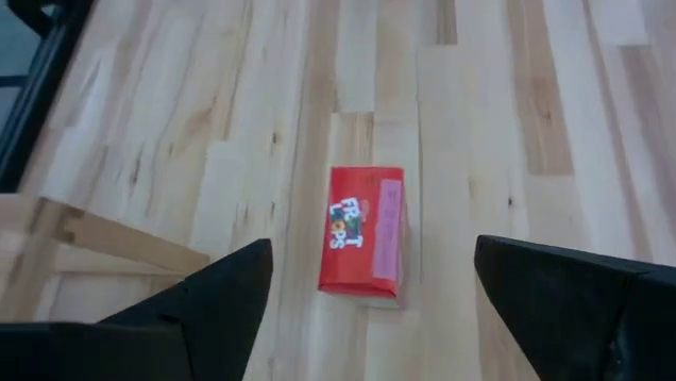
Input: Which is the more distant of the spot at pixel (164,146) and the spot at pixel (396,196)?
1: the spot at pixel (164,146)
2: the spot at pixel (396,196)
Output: 1: the spot at pixel (164,146)
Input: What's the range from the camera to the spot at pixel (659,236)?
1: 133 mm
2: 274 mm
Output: 2: 274 mm
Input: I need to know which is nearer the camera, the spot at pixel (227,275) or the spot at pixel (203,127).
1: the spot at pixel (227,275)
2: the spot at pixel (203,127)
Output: 1: the spot at pixel (227,275)
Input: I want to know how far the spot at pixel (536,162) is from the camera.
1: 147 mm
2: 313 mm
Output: 2: 313 mm
